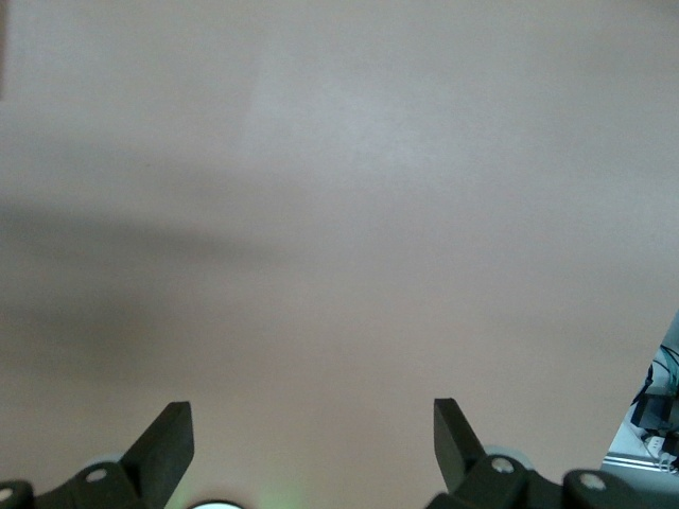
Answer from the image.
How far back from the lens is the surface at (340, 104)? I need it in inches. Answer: 21.4 in
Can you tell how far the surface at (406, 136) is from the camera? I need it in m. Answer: 0.564 m
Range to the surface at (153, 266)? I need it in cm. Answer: 56.9 cm
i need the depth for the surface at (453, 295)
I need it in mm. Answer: 636 mm
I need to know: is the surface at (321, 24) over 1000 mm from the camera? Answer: No
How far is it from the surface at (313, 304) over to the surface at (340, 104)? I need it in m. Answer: 0.285 m
